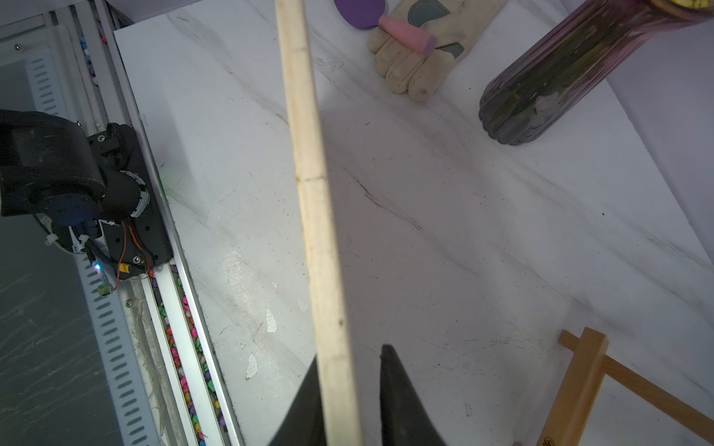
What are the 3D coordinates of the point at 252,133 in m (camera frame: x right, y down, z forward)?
(-0.150, -0.118, 0.377)

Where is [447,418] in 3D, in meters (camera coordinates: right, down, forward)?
(0.126, 0.249, 0.333)

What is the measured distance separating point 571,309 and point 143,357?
59.0 cm

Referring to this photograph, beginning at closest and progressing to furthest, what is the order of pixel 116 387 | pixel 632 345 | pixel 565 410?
pixel 565 410, pixel 116 387, pixel 632 345

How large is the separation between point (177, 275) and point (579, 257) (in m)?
0.584

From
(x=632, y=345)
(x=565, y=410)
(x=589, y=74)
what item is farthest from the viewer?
(x=632, y=345)

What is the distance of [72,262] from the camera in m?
0.341

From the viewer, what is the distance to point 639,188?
0.389 m

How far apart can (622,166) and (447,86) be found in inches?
11.75

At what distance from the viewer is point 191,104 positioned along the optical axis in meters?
0.380

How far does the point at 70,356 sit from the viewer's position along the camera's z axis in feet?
1.063

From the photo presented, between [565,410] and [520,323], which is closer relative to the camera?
[565,410]

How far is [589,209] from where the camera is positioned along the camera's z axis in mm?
381

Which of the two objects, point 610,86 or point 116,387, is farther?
point 610,86

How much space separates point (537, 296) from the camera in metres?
0.360

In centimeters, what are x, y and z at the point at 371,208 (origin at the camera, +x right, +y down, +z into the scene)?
(2.8, -1.3, 36.8)

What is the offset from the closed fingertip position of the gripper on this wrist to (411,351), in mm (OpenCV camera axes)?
(80, 120, 247)

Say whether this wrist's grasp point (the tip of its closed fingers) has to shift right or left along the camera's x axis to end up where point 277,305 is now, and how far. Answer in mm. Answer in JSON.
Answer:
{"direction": "left", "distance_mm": 104}

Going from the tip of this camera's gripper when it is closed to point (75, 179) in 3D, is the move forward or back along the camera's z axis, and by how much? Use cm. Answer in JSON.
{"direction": "forward", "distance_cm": 13.9}

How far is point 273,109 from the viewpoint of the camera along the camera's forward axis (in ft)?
1.260

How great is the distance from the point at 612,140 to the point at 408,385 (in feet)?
1.767

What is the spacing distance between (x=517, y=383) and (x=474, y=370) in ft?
0.198

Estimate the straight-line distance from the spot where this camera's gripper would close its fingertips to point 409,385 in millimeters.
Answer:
28

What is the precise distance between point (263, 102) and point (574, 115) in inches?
19.50

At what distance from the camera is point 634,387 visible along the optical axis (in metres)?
0.277

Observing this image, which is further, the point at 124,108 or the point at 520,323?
the point at 124,108

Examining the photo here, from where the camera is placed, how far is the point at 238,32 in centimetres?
40.1
